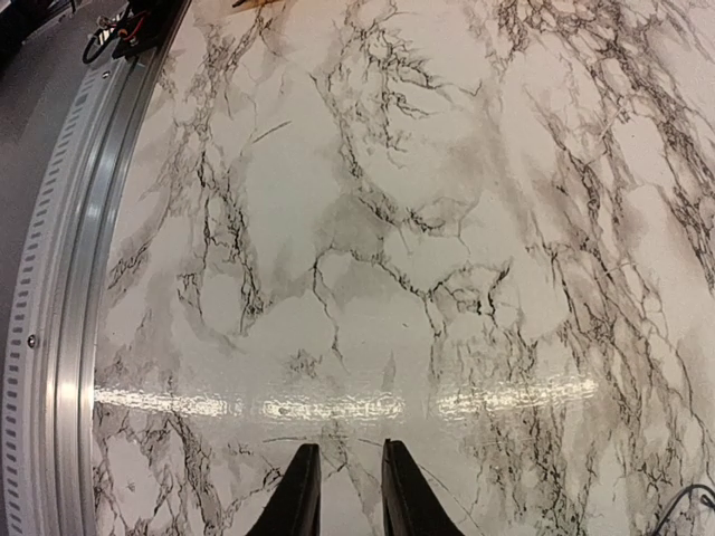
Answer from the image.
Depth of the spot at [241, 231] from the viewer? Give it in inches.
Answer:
about 9 in
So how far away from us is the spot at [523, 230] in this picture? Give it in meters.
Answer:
about 0.19 m
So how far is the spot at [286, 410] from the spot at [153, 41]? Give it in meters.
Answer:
about 0.37 m
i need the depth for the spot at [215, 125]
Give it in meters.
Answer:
about 0.25 m
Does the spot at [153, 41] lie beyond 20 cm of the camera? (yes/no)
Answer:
yes
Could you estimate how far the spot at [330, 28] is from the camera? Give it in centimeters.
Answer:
about 27 cm
